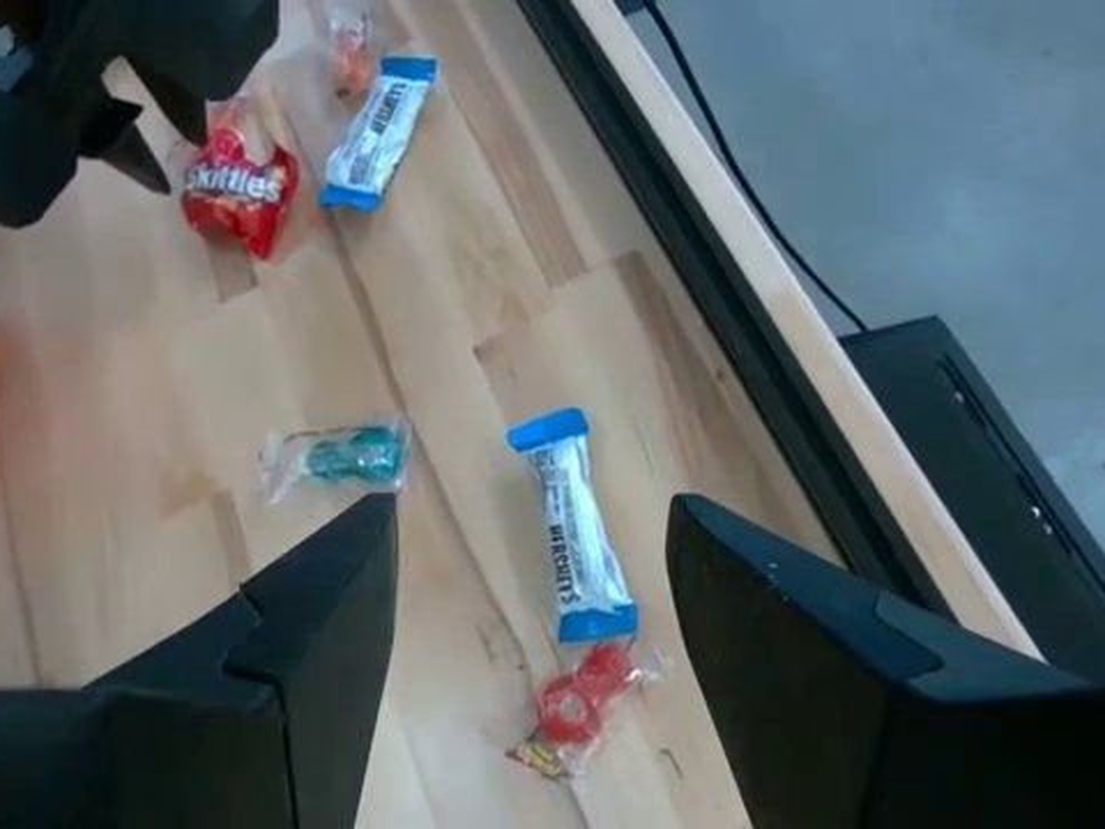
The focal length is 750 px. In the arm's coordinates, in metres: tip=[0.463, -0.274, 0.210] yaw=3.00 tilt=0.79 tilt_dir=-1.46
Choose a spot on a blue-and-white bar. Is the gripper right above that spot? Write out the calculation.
Blue-and-white bar: pixel (572, 528)
Going straight down, the gripper lands at: (639, 655)
Offset right in the image ≈ -0.020 m
Offset up in the image ≈ 0.045 m
Image right, in the arm's axes = (cos(yaw), sin(yaw)) = (cos(3.00), sin(3.00)) = (-0.990, 0.141)
Image up, in the arm's axes = (-sin(yaw), cos(yaw)) = (-0.141, -0.990)
Move = offset right × image right + offset up × image up = -0.020 × (-0.990, 0.141) + 0.045 × (-0.141, -0.990) = (0.013, -0.047) m
Goal = tip + move = (0.463, -0.274) + (0.013, -0.047) = (0.476, -0.321) m
Length of the move = √(0.013² + (-0.047)²) = 0.049 m
Lined up (within 0.02 m)? 0.049 ≥ 0.02, so no
